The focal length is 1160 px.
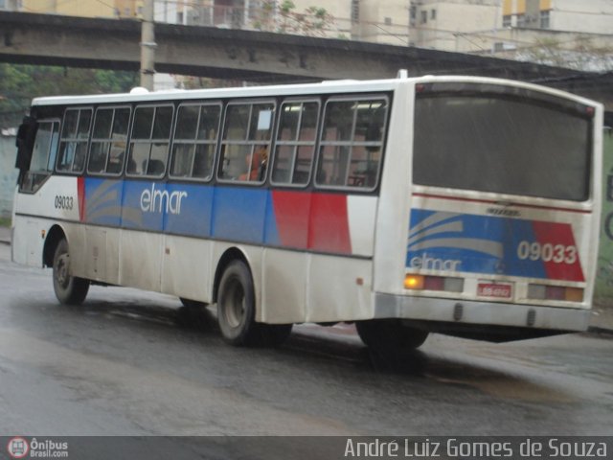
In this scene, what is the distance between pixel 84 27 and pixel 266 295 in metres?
28.4

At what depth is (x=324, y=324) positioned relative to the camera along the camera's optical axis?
12.2 m

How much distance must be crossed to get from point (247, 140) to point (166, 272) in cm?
227

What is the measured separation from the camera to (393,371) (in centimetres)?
1184

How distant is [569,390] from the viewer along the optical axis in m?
11.0

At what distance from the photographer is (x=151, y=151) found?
600 inches

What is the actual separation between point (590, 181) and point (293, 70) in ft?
96.9

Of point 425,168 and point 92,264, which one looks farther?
point 92,264

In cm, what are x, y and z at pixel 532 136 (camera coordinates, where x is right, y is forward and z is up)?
(224, 1148, 93)

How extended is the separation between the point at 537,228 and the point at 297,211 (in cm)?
253

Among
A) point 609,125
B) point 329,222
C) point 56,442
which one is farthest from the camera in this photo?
point 609,125

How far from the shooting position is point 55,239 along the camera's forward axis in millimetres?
17547

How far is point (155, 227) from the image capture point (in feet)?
49.1

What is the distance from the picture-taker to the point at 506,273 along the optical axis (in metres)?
11.2

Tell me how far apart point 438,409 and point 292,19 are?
50.6 metres

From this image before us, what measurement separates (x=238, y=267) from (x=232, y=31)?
88.8 feet

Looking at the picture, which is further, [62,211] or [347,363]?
[62,211]

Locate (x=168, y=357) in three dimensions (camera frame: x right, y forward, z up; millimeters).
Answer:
(-1429, 11953, -1321)

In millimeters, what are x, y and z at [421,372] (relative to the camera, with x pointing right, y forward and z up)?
(1183, 11867, -1458)

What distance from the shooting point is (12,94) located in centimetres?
6297

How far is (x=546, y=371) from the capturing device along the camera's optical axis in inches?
493

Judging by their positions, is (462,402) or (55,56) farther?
(55,56)

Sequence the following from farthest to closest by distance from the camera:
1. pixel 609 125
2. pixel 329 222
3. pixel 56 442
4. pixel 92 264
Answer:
pixel 609 125 → pixel 92 264 → pixel 329 222 → pixel 56 442
